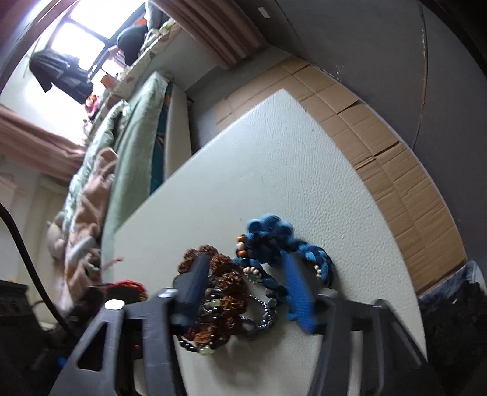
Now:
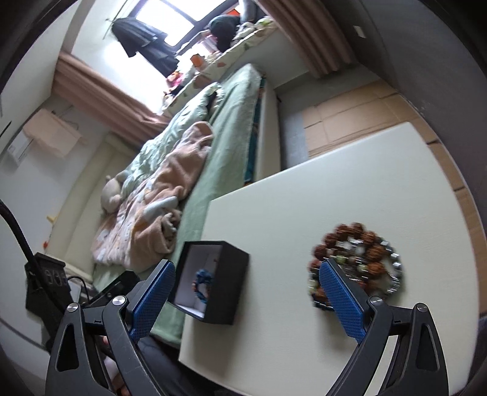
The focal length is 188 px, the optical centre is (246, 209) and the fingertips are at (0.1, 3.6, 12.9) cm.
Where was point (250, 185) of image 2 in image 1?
[144, 205]
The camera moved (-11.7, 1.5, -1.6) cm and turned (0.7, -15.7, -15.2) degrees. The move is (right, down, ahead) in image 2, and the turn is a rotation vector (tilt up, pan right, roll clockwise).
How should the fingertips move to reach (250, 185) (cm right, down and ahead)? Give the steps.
Same point in image 1: (144, 205)
Lens distortion: too large to triangulate
Depth: about 36.3 cm
Right of the camera = (x - centre x) * depth / focal length = (250 - 246) * 36.3 / 188 = 0.8 cm
Down from the camera = (y - centre y) * depth / focal length = (185 - 209) * 36.3 / 188 = -4.6 cm
From the fingertips = (right, down, depth) - fingertips = (0.8, -4.6, 36.3) - (0.1, 3.6, 12.9) = (0.7, -8.2, 23.4) cm
Between the fingers? no
